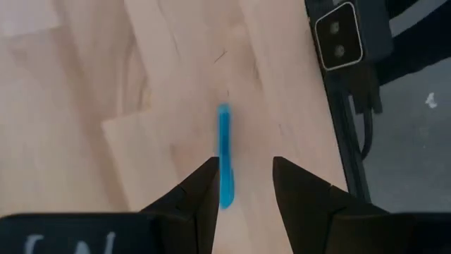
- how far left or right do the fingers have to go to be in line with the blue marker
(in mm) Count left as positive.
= 12
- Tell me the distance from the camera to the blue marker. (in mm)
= 196
